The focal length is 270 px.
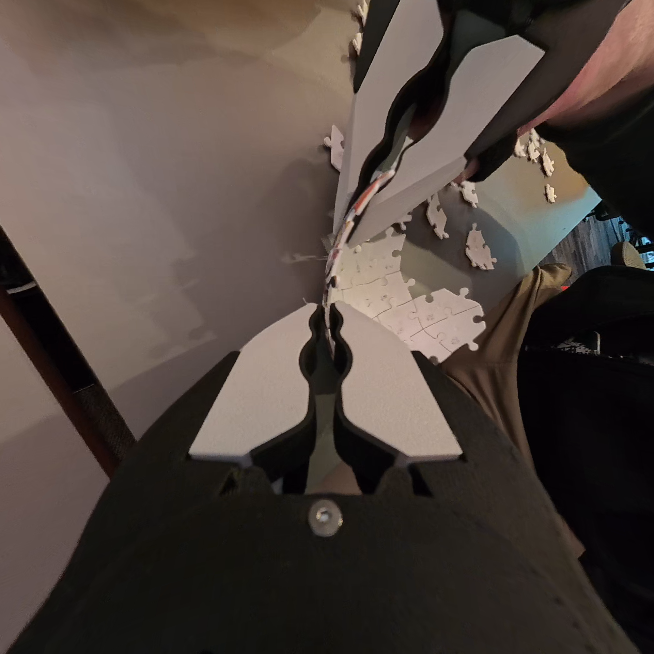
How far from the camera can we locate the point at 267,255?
0.157 metres

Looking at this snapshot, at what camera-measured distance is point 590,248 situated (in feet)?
10.411

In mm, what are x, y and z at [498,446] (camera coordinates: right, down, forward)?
(41, 28, 65)

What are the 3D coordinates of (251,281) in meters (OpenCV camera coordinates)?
(-0.042, -0.025, 0.150)

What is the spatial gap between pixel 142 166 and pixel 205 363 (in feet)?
0.312

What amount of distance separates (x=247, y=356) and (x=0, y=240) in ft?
0.346

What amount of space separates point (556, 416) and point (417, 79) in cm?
34.2

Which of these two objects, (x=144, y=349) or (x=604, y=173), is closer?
(x=144, y=349)

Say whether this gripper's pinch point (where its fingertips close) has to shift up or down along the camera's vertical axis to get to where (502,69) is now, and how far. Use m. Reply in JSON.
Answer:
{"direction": "up", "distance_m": 0.091}

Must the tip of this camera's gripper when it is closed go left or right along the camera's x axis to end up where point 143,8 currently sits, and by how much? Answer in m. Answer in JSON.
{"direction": "left", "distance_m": 0.088}

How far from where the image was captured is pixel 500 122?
4.36 inches

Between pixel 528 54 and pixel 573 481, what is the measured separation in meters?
0.359

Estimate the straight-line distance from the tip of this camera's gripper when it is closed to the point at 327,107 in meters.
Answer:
0.152

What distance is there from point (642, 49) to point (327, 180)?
167 millimetres

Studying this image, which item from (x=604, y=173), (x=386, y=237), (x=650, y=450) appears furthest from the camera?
(x=650, y=450)

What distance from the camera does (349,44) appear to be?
8.33 inches

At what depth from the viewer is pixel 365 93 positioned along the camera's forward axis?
12.6cm

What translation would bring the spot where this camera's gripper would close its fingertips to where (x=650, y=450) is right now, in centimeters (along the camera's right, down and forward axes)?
(28.3, 11.8, 9.7)

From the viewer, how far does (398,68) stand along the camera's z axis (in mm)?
119

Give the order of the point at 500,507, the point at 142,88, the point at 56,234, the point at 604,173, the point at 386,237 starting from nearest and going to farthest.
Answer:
1. the point at 500,507
2. the point at 56,234
3. the point at 142,88
4. the point at 386,237
5. the point at 604,173

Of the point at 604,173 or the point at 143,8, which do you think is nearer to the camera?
the point at 143,8

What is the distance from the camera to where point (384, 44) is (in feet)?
0.392

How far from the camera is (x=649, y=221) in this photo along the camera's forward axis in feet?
0.791

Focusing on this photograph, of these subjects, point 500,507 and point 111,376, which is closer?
point 500,507

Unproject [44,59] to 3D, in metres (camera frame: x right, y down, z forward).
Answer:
(-0.113, -0.107, 0.110)

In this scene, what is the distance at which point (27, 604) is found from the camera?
0.101m

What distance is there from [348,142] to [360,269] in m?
0.069
